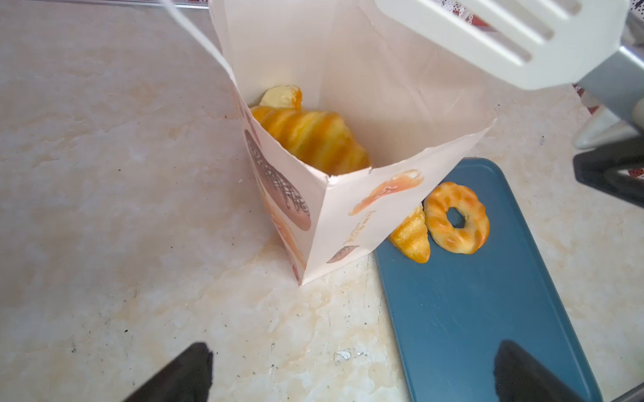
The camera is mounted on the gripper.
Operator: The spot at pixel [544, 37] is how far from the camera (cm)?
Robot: 9.0 cm.
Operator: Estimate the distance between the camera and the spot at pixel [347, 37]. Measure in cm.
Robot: 29.1 cm.
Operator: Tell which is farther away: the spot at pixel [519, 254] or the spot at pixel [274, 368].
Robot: The spot at pixel [519, 254].
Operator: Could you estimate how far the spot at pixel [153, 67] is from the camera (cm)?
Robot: 46.3 cm.
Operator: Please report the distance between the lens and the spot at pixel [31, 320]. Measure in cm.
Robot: 32.3 cm.
